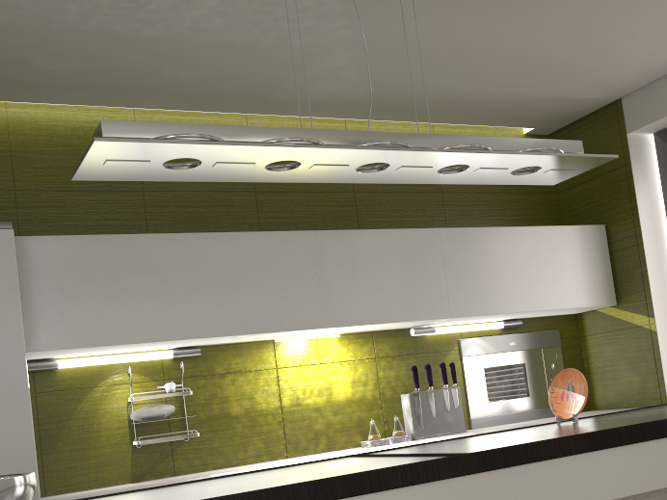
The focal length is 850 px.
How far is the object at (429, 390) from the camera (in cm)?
410.9
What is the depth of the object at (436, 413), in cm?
415.0
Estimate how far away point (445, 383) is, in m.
4.146
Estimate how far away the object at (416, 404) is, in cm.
406.9
